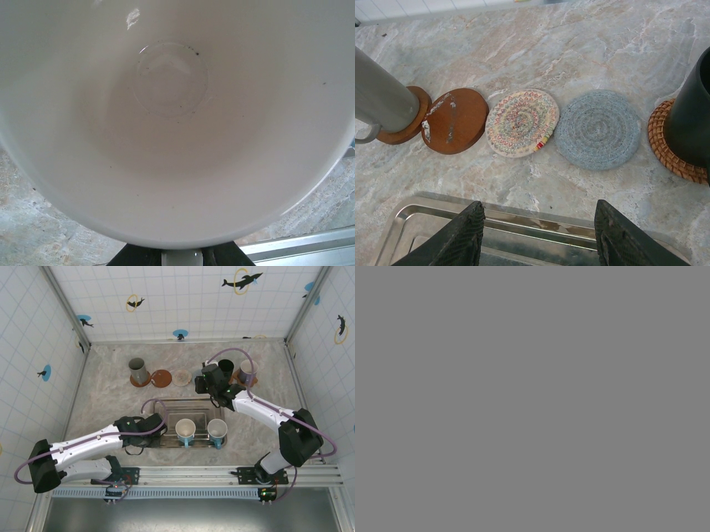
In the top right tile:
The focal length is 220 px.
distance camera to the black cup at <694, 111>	17.2 centimeters
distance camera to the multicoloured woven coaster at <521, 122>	29.8 centimeters
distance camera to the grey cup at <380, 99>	29.1 centimeters
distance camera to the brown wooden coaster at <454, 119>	32.4 centimeters
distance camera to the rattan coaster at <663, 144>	24.0 centimeters
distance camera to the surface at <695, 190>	21.8 centimeters
